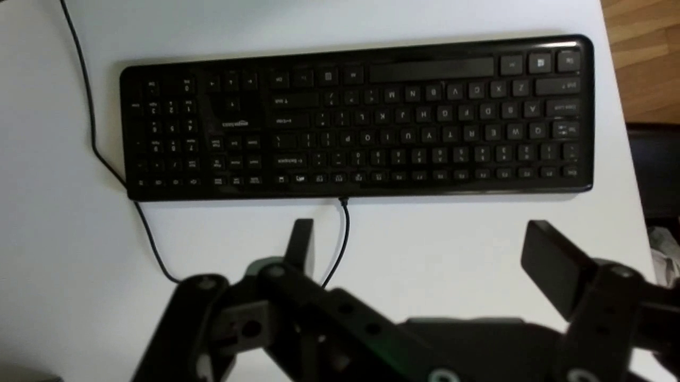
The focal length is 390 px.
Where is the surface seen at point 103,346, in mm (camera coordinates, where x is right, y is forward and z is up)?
(-283, 461, -182)

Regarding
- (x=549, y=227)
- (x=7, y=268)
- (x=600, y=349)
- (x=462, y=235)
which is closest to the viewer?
(x=600, y=349)

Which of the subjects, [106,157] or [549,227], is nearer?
[549,227]

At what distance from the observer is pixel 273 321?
0.116m

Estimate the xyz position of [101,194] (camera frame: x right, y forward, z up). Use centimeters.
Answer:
(-26.7, 43.3, -0.3)

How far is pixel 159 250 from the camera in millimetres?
432

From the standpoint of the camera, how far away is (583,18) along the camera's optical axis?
0.343 meters

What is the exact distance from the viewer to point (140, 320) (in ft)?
1.472

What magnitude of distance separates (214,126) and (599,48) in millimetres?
362

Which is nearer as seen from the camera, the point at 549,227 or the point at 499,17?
the point at 549,227

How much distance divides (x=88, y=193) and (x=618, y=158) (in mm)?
542

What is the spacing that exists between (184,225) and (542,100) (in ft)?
1.235

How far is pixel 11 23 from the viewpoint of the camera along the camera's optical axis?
41.8 centimetres

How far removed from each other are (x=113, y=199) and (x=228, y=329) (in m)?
0.390

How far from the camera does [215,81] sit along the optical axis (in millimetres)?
382

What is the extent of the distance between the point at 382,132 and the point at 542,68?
0.488 ft

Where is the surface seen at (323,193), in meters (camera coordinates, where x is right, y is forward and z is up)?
(-0.018, 0.379, -0.001)

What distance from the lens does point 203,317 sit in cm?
9.4

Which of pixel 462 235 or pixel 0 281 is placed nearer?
pixel 462 235

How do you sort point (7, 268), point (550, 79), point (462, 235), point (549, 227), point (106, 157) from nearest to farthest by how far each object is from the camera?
point (549, 227) < point (550, 79) < point (462, 235) < point (106, 157) < point (7, 268)

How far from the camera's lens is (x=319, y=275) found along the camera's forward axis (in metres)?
0.410

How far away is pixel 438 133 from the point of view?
0.361 metres

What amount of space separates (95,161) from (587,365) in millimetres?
481
